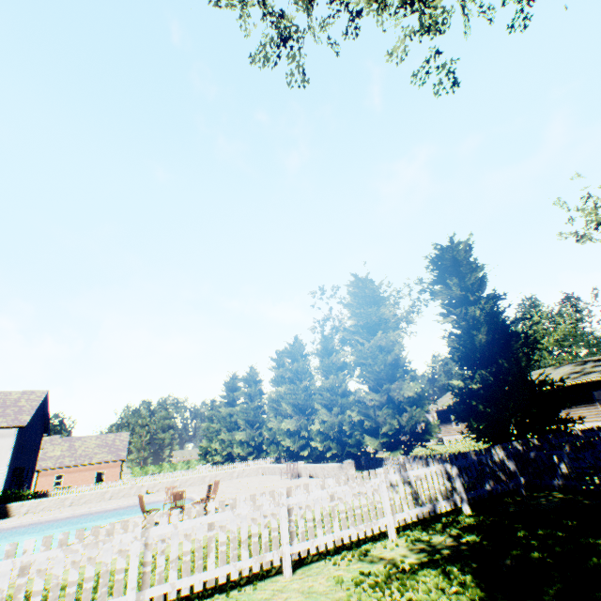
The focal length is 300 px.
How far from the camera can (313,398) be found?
27.7 metres

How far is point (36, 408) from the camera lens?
31.6 meters

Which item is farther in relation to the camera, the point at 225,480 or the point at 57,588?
the point at 225,480

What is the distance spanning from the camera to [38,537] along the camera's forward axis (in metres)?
17.6

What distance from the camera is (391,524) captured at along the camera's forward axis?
6977 mm

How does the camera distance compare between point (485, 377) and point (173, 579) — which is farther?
point (485, 377)

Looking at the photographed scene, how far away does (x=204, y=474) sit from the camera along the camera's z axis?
26.7 metres

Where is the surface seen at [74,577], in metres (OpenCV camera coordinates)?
(-3.42, 4.20, 4.55)

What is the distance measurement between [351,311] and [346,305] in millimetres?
1637

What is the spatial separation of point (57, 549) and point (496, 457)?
11.1 meters

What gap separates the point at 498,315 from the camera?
47.4 feet

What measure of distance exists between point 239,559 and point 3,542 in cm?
1996

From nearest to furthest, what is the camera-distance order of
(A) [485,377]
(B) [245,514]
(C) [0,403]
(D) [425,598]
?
(D) [425,598] → (B) [245,514] → (A) [485,377] → (C) [0,403]

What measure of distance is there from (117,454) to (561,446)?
5688 centimetres

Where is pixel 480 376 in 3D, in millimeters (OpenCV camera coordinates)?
(8584, 3608, 14344)

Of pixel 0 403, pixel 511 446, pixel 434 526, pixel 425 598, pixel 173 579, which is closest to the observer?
pixel 425 598

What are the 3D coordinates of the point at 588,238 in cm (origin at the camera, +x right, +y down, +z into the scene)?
(2661, -569, 2778)

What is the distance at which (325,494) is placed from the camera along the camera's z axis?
6.66 metres

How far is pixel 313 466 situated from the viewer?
2061 centimetres

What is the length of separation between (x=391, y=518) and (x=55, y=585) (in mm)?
6359

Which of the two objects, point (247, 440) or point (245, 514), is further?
point (247, 440)

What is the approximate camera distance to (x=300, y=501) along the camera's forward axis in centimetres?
641

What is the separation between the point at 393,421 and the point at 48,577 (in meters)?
15.9
